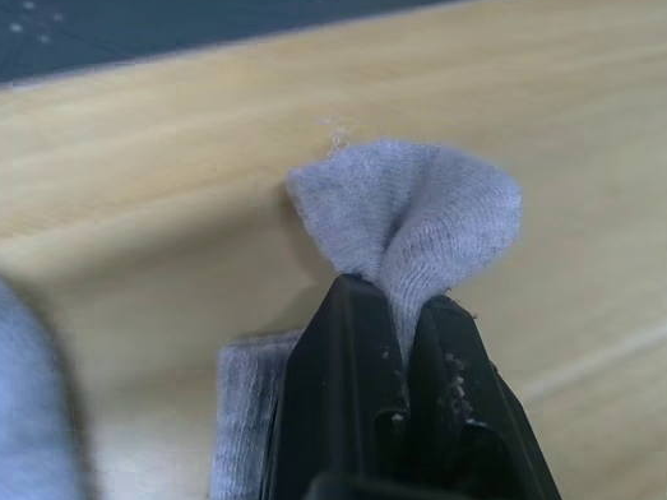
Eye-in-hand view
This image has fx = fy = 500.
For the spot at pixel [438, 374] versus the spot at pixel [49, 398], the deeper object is the spot at pixel [49, 398].
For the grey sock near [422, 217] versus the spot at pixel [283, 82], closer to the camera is the grey sock near [422, 217].
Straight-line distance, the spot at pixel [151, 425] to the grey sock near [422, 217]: 7 cm.
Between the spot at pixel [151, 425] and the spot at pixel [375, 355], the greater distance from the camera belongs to the spot at pixel [151, 425].
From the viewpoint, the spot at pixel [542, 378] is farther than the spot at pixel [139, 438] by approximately 3 cm.
